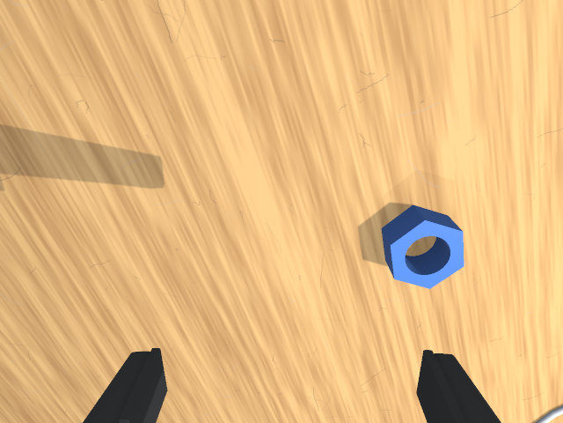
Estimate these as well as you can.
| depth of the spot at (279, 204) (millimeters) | 219 |
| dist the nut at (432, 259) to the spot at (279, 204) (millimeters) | 95 |
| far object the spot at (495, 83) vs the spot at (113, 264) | spot at (113, 264) |
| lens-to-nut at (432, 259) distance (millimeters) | 224 |
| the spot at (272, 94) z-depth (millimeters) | 194 |
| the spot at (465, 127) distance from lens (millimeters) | 201 |
